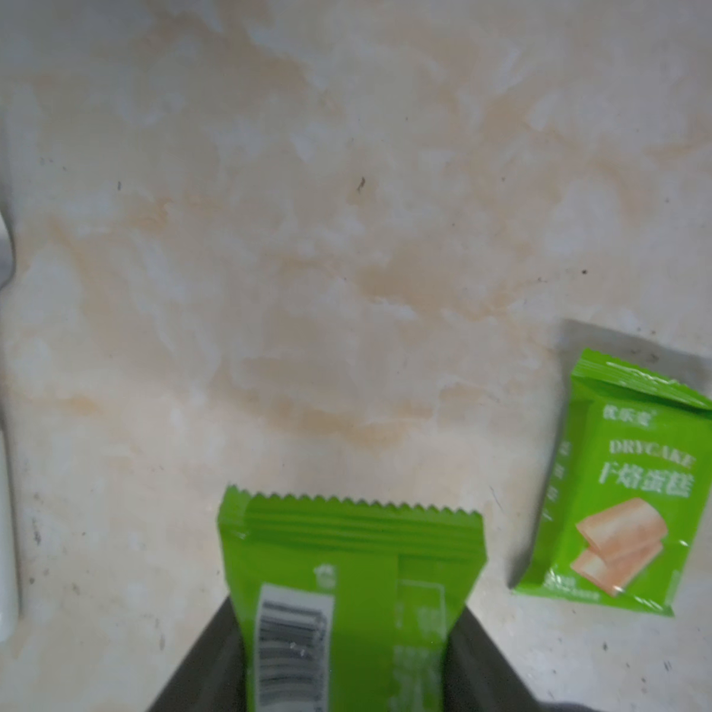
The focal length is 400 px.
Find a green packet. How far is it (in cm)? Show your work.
Pixel: (639, 453)
Edges: (598, 603), (657, 374)
Size in the image = √((657 - 598)² + (603 - 374)²) = 236 px
Physical size ≈ 7.6 cm
Distance from the camera = focal length · physical size / size in the image = 400 · 7.6 / 236 = 12.9 cm
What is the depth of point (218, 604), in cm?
15.8
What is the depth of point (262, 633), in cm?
7.0
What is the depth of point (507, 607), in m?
0.151
